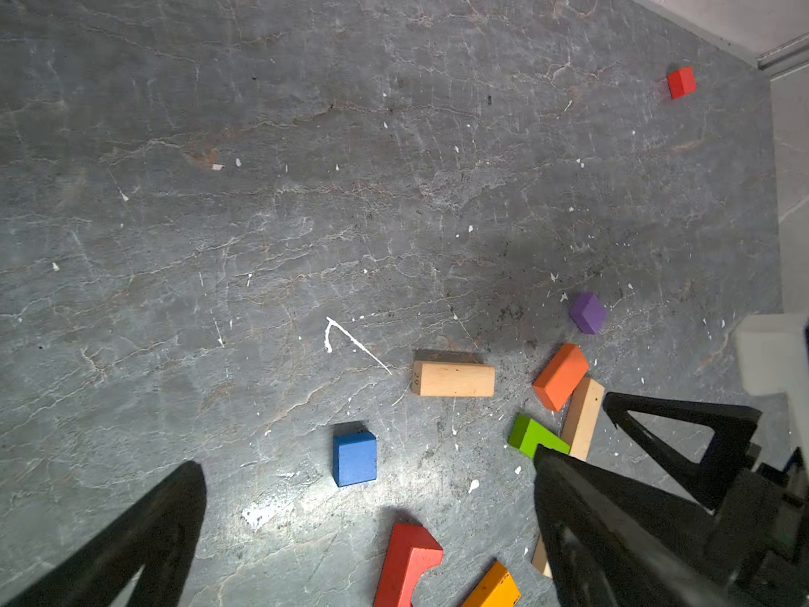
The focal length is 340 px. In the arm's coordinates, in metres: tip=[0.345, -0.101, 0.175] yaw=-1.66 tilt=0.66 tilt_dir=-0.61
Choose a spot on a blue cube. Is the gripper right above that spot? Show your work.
Blue cube: pixel (356, 447)
Where the gripper would land: (284, 384)
Offset right in the picture ≈ 0.051 m
Offset up in the picture ≈ -0.045 m
Picture right, in the arm's axes = (cos(yaw), sin(yaw)) = (cos(-1.66), sin(-1.66)) = (-0.089, -0.996)
Picture up, in the arm's axes = (-sin(yaw), cos(yaw)) = (0.996, -0.089)
Move = offset right × picture right + offset up × picture up = 0.051 × (-0.089, -0.996) + (-0.045) × (0.996, -0.089) = (-0.049, -0.047) m
Goal = tip + move = (0.345, -0.101) + (-0.049, -0.047) = (0.296, -0.148) m
Distance to move = √((-0.049)² + (-0.047)²) = 0.068 m
Lined up (within 0.02 m)? 0.068 ≥ 0.02, so no
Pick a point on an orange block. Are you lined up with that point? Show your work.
Orange block: pixel (565, 372)
Where the gripper would land: (284, 384)
Offset right in the picture ≈ 0.267 m
Offset up in the picture ≈ -0.004 m
Picture right, in the arm's axes = (cos(yaw), sin(yaw)) = (cos(-1.66), sin(-1.66)) = (-0.089, -0.996)
Picture up, in the arm's axes = (-sin(yaw), cos(yaw)) = (0.996, -0.089)
Move = offset right × picture right + offset up × picture up = 0.267 × (-0.089, -0.996) + (-0.004) × (0.996, -0.089) = (-0.028, -0.266) m
Goal = tip + move = (0.345, -0.101) + (-0.028, -0.266) = (0.317, -0.367) m
Distance to move = √((-0.028)² + (-0.266)²) = 0.267 m
Lined up (within 0.02 m)? 0.267 ≥ 0.02, so no
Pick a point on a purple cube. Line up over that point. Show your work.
Purple cube: pixel (589, 312)
Where the gripper would land: (284, 384)
Offset right in the picture ≈ 0.303 m
Offset up in the picture ≈ 0.050 m
Picture right, in the arm's axes = (cos(yaw), sin(yaw)) = (cos(-1.66), sin(-1.66)) = (-0.089, -0.996)
Picture up, in the arm's axes = (-sin(yaw), cos(yaw)) = (0.996, -0.089)
Move = offset right × picture right + offset up × picture up = 0.303 × (-0.089, -0.996) + 0.050 × (0.996, -0.089) = (0.023, -0.306) m
Goal = tip + move = (0.345, -0.101) + (0.023, -0.306) = (0.368, -0.407) m
Distance to move = √(0.023² + (-0.306)²) = 0.307 m
Lined up already (within 0.02 m)? 0.307 ≥ 0.02, so no
